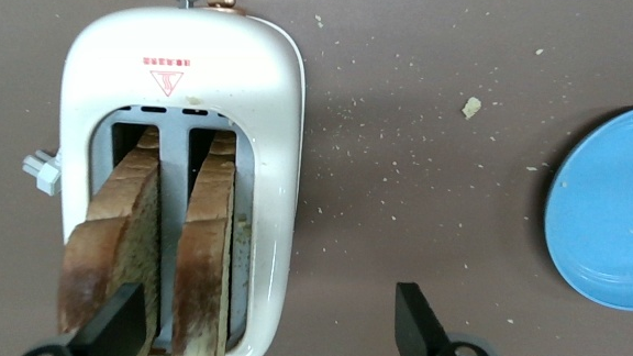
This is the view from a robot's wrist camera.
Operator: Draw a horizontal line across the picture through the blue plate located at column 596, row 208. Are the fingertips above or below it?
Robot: In the picture, the fingertips are below the blue plate located at column 596, row 208.
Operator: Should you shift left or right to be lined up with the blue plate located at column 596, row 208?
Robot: Right for the blue plate located at column 596, row 208.
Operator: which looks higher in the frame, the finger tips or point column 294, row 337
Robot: The finger tips are higher in the frame.
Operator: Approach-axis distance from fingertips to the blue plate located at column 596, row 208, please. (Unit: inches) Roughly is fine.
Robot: About 9 inches along the axis.
